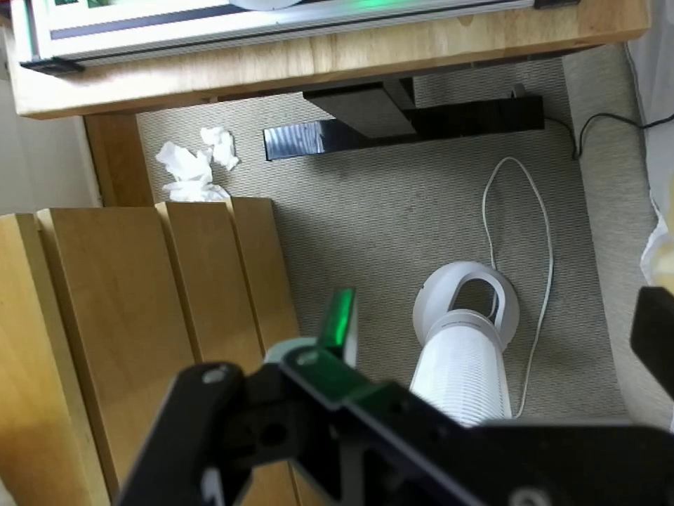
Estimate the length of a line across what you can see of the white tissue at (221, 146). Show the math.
Actual size ≈ 11.5 cm
Edges: (211, 128), (234, 167)
Apparent size = √((234 − 211)² + (167 − 128)²) = 45 px
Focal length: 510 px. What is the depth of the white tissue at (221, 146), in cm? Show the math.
Distance = focal length × actual size / apparent size = 510 × 11.5 / 45 = 130.3 cm
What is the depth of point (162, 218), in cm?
80.1
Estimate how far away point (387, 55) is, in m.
0.463
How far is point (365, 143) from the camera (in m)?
1.198
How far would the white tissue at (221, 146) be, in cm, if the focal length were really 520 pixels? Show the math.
Distance = focal length × actual size / apparent size = 520 × 11.5 / 45 = 132.9 cm
